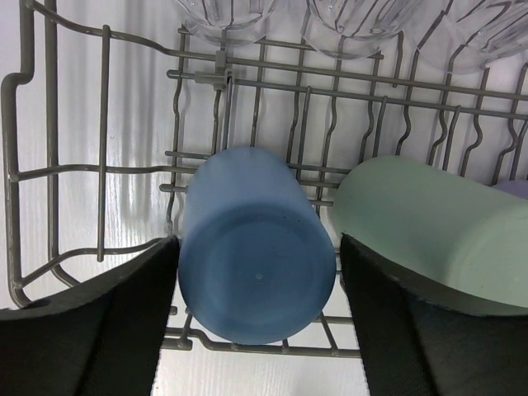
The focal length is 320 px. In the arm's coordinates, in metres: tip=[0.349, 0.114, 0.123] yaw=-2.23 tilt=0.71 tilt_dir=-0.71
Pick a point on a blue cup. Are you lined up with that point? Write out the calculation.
Blue cup: at (257, 268)
Going straight down, the gripper lands at: (258, 243)
Offset right in the image ≈ -0.001 m
Offset up in the image ≈ 0.001 m
Image right, in the arm's axes = (cos(yaw), sin(yaw)) = (cos(-2.23), sin(-2.23)) = (-0.612, -0.790)
Image up, in the arm's axes = (-sin(yaw), cos(yaw)) = (0.790, -0.612)
Move = offset right · image right + offset up · image up = -0.001 · (-0.612, -0.790) + 0.001 · (0.790, -0.612) = (0.001, 0.000) m
Goal = tip + move = (0.349, 0.114) + (0.001, 0.000) = (0.350, 0.114) m
Distance to move = √(0.001² + 0.000²) = 0.001 m
Lined up (within 0.02 m)? 0.001 < 0.02, so yes
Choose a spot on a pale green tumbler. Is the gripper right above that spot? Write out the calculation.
Pale green tumbler: at (448, 227)
Going straight down, the gripper lands at: (258, 243)
Offset right in the image ≈ 0.079 m
Offset up in the image ≈ 0.011 m
Image right, in the arm's axes = (cos(yaw), sin(yaw)) = (cos(-2.23), sin(-2.23)) = (-0.612, -0.790)
Image up, in the arm's axes = (-sin(yaw), cos(yaw)) = (0.790, -0.612)
Move = offset right · image right + offset up · image up = 0.079 · (-0.612, -0.790) + 0.011 · (0.790, -0.612) = (-0.040, -0.069) m
Goal = tip + move = (0.349, 0.114) + (-0.040, -0.069) = (0.309, 0.045) m
Distance to move = √((-0.040)² + (-0.069)²) = 0.080 m
Lined up (within 0.02 m)? 0.080 ≥ 0.02, so no
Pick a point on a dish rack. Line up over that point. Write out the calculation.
Dish rack: at (224, 80)
Going straight down, the gripper lands at: (258, 243)
Offset right in the image ≈ -0.020 m
Offset up in the image ≈ 0.092 m
Image right, in the arm's axes = (cos(yaw), sin(yaw)) = (cos(-2.23), sin(-2.23)) = (-0.612, -0.790)
Image up, in the arm's axes = (-sin(yaw), cos(yaw)) = (0.790, -0.612)
Move = offset right · image right + offset up · image up = -0.020 · (-0.612, -0.790) + 0.092 · (0.790, -0.612) = (0.085, -0.041) m
Goal = tip + move = (0.349, 0.114) + (0.085, -0.041) = (0.434, 0.073) m
Distance to move = √(0.085² + (-0.041)²) = 0.094 m
Lined up to begin with (within 0.02 m)? 0.094 ≥ 0.02, so no
